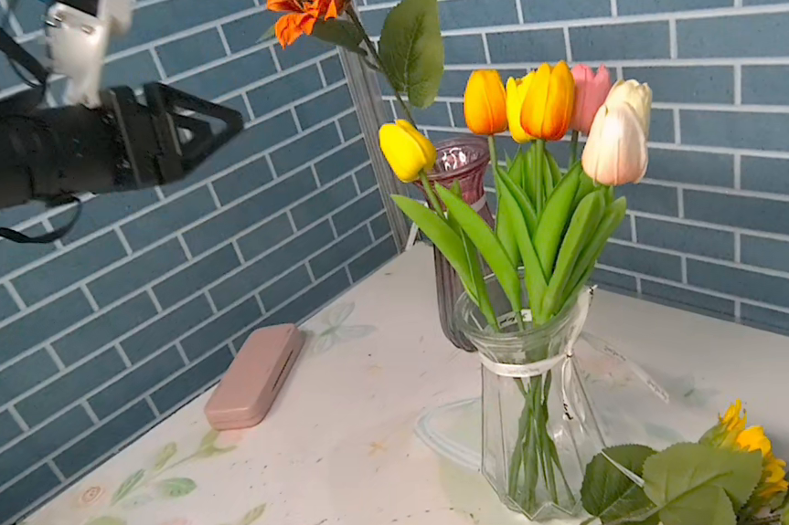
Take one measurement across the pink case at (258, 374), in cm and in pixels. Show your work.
Real size: about 15.3 cm
Edge pixels: (223, 429), (290, 324)
Size in the image = sqrt((290 - 223)^2 + (429 - 324)^2) = 125 px
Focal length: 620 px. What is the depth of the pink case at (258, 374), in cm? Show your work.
Distance = focal length * real size / size in the image = 620 * 15.3 / 125 = 75.9 cm
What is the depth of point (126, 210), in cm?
74.9
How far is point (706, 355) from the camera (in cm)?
64.7
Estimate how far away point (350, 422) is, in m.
0.686
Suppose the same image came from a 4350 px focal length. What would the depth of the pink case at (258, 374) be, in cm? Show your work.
Distance = focal length * real size / size in the image = 4350 * 15.3 / 125 = 532.4 cm
